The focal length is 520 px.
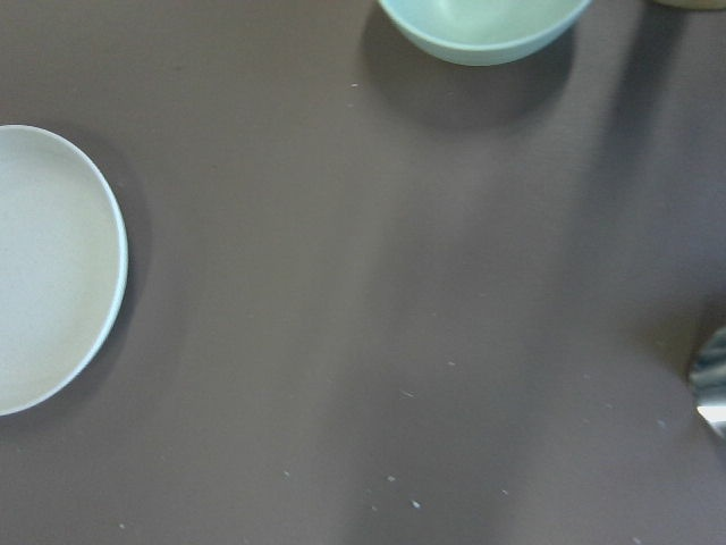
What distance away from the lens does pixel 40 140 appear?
36.7cm

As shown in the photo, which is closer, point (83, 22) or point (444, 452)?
point (444, 452)

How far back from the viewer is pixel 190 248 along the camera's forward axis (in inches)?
13.98

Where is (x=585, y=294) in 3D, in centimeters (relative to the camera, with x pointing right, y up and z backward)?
(12.7, -1.4, -30.0)

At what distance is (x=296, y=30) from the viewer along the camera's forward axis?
0.361 meters

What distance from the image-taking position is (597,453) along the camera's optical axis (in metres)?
0.287

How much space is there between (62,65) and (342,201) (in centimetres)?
25.1

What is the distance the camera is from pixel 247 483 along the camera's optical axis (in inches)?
12.78

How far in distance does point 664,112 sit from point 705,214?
6.3 centimetres

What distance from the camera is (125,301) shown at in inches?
14.19

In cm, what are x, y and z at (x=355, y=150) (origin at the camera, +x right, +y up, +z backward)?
(-0.6, 7.8, -34.0)

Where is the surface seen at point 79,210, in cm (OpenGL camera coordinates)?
(-20.2, 4.3, -37.3)

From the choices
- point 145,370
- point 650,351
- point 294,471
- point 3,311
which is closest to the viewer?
point 650,351

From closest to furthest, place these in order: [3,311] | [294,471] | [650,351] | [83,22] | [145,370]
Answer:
[650,351]
[294,471]
[145,370]
[3,311]
[83,22]

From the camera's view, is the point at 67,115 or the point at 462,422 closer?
the point at 462,422

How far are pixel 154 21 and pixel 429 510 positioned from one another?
38.4cm

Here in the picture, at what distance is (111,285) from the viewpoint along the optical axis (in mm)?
358

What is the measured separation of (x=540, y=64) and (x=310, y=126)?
0.150m

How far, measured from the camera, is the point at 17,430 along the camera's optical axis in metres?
0.363

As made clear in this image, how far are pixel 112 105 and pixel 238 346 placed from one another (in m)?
0.205

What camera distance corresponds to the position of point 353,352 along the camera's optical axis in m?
0.322

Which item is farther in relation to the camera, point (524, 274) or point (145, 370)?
point (145, 370)

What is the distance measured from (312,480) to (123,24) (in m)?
0.353
